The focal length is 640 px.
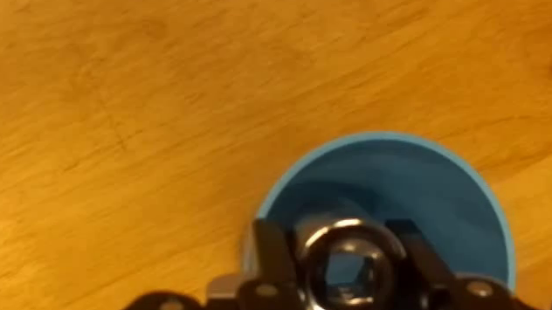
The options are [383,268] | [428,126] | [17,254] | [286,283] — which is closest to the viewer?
[286,283]

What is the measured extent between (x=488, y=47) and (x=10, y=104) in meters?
0.199

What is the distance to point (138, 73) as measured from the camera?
25.4 cm

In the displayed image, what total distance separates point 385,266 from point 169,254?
0.115m

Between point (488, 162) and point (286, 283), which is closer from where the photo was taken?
point (286, 283)

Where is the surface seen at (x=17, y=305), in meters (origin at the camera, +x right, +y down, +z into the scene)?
(-0.099, 0.058, 0.237)

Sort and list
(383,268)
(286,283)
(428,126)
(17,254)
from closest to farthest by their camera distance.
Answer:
(286,283) < (383,268) < (17,254) < (428,126)

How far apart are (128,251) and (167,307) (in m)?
0.138

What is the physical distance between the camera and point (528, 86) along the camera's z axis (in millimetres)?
287

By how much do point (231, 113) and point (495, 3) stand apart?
0.407ft

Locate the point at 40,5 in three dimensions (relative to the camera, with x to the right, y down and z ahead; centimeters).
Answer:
(-9.2, -5.8, 24.9)

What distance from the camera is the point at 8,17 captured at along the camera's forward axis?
246 millimetres

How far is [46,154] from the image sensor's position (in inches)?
9.62

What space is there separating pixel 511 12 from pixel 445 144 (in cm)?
6.4

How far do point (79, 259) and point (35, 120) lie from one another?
0.187ft

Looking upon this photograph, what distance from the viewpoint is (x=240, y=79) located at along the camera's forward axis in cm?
26.2

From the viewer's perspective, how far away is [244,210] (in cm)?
25.8

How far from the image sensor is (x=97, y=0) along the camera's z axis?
0.831ft

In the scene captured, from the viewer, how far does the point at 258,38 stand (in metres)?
0.265

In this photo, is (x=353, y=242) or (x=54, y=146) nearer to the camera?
(x=353, y=242)

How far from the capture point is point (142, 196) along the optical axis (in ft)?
0.821

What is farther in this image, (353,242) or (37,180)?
(37,180)

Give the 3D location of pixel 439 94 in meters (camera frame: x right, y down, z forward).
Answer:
(0.068, -0.025, 0.278)
